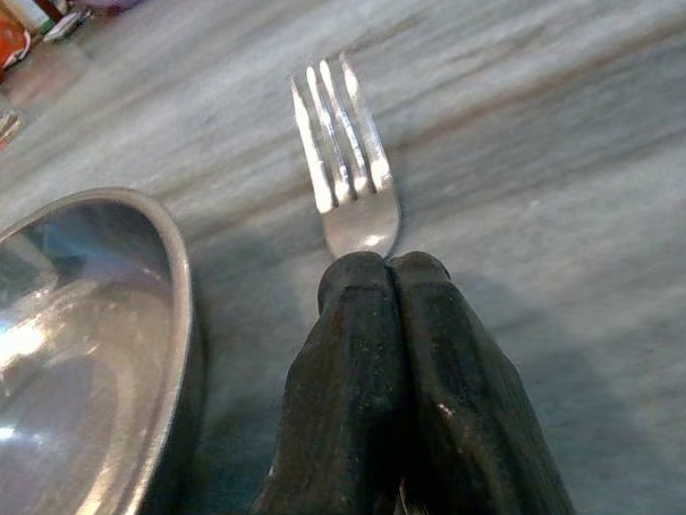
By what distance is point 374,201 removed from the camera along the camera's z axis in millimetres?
129

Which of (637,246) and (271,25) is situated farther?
(271,25)

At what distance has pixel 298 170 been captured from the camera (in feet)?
0.50

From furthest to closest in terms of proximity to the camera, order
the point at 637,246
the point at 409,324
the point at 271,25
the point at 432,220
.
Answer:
the point at 271,25 > the point at 432,220 > the point at 637,246 > the point at 409,324

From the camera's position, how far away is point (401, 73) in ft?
0.53

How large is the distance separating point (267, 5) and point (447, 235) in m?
0.22

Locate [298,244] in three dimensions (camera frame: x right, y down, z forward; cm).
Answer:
(-1.3, -0.4, 13.4)

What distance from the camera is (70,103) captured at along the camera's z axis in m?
0.32

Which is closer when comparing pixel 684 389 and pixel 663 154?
pixel 684 389

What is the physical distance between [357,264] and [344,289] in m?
0.02

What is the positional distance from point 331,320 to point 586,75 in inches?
4.16

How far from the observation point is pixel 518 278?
0.10 metres

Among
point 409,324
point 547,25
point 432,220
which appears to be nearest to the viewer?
point 409,324

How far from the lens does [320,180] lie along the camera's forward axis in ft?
0.46

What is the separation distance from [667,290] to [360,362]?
0.06 meters

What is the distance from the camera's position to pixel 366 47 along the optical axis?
18.3cm

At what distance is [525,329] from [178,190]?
0.14 meters

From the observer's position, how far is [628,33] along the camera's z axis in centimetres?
12.6

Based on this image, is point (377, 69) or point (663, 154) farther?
point (377, 69)

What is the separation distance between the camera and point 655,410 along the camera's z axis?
0.251 feet

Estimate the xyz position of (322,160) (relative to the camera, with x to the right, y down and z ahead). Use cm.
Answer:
(-0.6, -3.1, 14.7)

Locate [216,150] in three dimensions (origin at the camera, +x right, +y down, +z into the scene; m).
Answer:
(-0.052, -0.044, 0.188)

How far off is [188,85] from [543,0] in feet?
0.58
